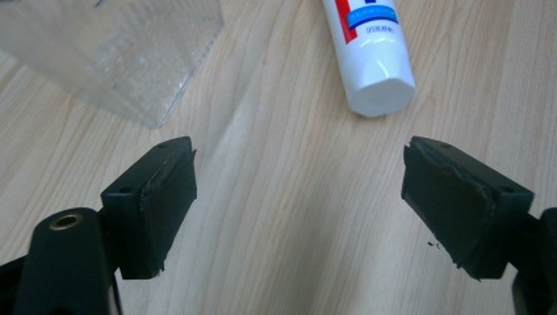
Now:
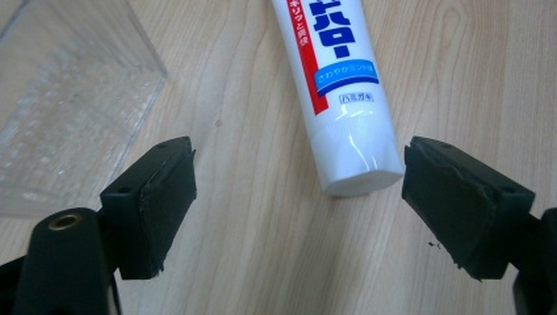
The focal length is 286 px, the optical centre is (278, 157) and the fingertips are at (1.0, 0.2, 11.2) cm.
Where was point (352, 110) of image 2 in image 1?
[376, 38]
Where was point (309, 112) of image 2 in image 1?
[341, 43]
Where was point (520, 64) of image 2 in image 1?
[523, 26]
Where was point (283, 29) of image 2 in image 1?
out of view
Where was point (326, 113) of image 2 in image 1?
[355, 41]
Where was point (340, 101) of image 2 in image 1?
[367, 31]
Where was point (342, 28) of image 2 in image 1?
out of view
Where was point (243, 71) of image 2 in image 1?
[286, 23]
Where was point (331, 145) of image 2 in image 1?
[358, 63]
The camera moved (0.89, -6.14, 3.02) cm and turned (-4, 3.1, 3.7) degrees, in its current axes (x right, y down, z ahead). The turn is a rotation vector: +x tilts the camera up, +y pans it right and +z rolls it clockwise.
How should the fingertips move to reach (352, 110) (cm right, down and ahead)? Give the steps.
Same point in image 1: (376, 38)
Lens distortion: small
Without the rotation = (376, 38) rotated by (4, -3.1, -3.7) degrees = (353, 10)
Parallax in y = 10 - 110 = -100 px
Pixels from centre = 10 - 157 = -147 px
Depth = (focal length · move down - pixels from centre · move ahead) / parallax = (286 · (-6.14) - (-147) · 3.02) / (-100) = (-1756.04 - (-443.94)) / (-100) = -1312.1 / (-100) = 13.1 cm
Right of the camera = (x - centre x) · depth / focal length = (352 - 278) · 13.1 / 286 = 3.4 cm
Down from the camera = (y - centre y) · depth / focal length = (110 - 157) · 13.1 / 286 = -2.2 cm
From the fingertips = (right, down, depth) - fingertips = (3.4, -2.2, 13.1) - (1.0, 0.2, 11.2) = (2.4, -2.4, 1.9) cm
Would closing now pinch that exact spot? no
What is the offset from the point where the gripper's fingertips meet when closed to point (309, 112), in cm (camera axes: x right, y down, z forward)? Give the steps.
Same point in image 1: (341, 43)
Lens distortion: small
Without the rotation = (341, 43) rotated by (4, -3.1, -3.7) degrees = (318, 17)
Parallax in y = 17 - 112 = -95 px
Pixels from centre = 17 - 157 = -140 px
Depth = (focal length · move down - pixels from centre · move ahead) / parallax = (286 · (-6.14) - (-140) · 3.02) / (-95) = (-1756.04 - (-422.8)) / (-95) = -1333.24 / (-95) = 14.0 cm
Right of the camera = (x - centre x) · depth / focal length = (309 - 278) · 14.0 / 286 = 1.5 cm
Down from the camera = (y - centre y) · depth / focal length = (112 - 157) · 14.0 / 286 = -2.2 cm
From the fingertips = (right, down, depth) - fingertips = (1.5, -2.2, 14.0) - (1.0, 0.2, 11.2) = (0.5, -2.4, 2.8) cm
Would closing now pinch that exact spot? no
